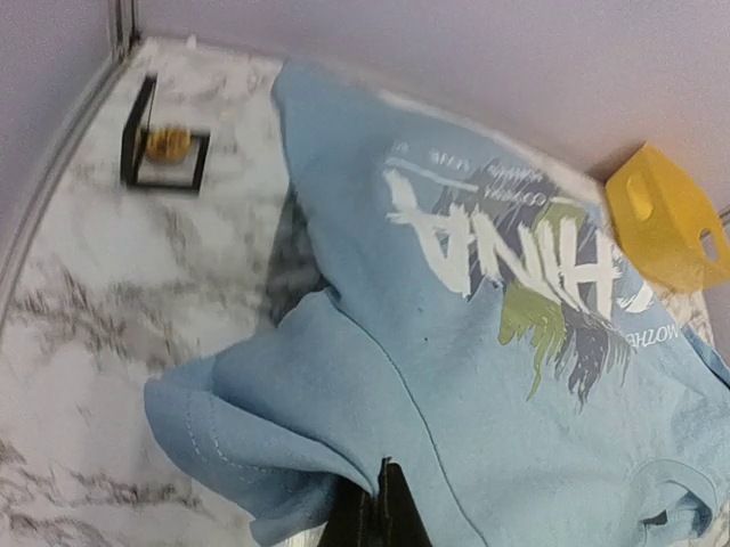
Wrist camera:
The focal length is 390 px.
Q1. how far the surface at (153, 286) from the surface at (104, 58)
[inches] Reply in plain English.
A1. Estimated: 14.0 inches.

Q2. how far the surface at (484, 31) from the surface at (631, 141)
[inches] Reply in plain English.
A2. Estimated: 13.0 inches.

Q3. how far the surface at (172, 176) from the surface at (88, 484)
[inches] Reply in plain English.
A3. Estimated: 10.6 inches.

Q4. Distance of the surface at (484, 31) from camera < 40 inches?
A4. yes

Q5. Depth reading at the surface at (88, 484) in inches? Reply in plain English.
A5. 7.8 inches from the camera.

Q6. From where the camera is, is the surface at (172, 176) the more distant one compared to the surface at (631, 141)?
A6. no

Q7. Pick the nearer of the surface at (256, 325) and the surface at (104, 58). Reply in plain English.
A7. I'd say the surface at (256, 325).

